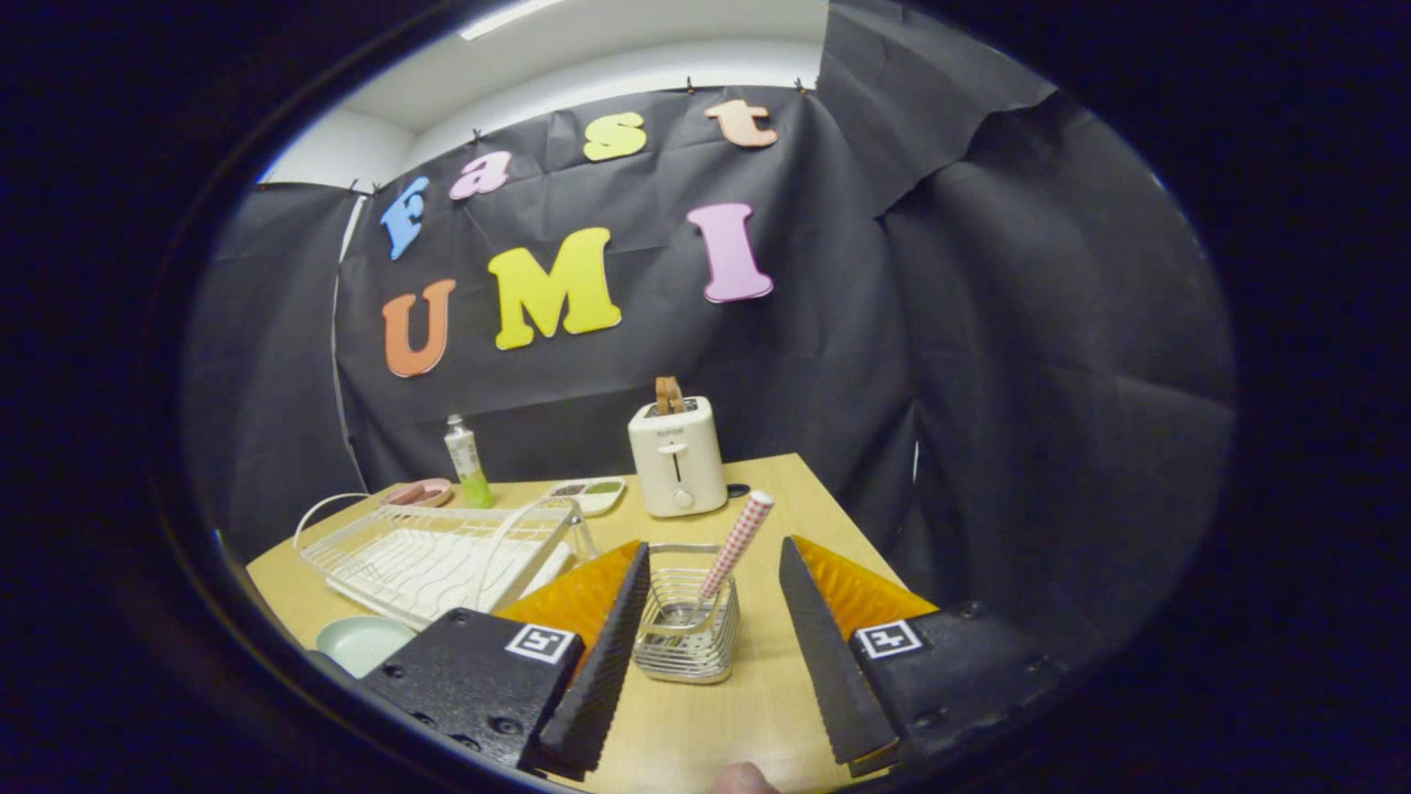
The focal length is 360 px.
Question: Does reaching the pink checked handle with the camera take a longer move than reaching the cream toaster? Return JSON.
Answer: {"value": "no"}

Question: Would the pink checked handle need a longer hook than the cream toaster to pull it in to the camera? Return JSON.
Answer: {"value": "no"}

